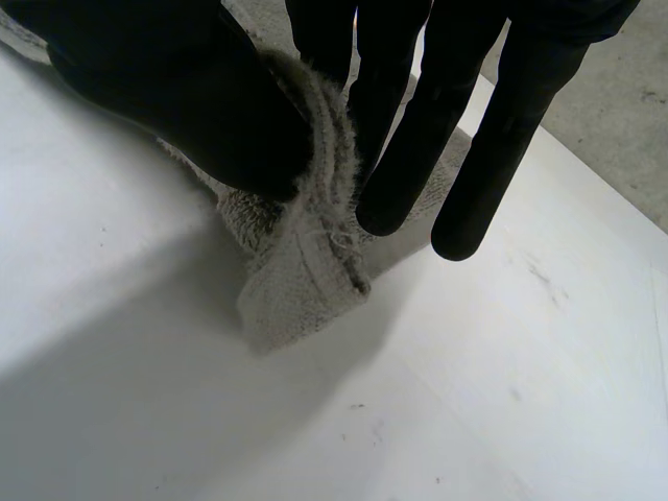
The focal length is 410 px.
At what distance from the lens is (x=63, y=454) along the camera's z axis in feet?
0.336

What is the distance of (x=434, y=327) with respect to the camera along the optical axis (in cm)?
20.2

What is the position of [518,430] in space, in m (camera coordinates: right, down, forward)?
(0.086, 0.084, 0.187)

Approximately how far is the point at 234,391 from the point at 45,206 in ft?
0.299

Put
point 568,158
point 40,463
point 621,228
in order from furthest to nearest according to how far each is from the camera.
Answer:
point 568,158 > point 621,228 > point 40,463

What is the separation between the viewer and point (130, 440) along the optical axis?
11.1cm

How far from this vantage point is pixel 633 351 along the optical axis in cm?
29.3

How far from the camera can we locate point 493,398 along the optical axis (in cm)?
19.2

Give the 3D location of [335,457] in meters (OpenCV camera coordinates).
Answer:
(0.002, 0.070, 0.136)

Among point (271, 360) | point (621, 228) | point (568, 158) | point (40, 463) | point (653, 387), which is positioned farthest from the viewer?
point (568, 158)

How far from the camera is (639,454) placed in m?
0.222

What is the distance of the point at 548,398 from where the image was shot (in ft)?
0.695

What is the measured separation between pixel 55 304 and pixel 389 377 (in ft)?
0.400

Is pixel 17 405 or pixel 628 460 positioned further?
pixel 628 460

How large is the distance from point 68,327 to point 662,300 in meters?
0.478

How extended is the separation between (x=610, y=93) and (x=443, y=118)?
0.548 m

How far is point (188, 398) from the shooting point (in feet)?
0.410

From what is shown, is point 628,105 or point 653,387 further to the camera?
point 628,105

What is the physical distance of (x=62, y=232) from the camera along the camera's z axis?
0.138 metres

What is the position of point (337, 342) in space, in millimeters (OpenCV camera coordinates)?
(3, 39, 166)

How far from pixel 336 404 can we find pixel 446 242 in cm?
7.2

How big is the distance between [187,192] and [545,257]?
0.868ft

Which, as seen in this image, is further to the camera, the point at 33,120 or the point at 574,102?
the point at 574,102
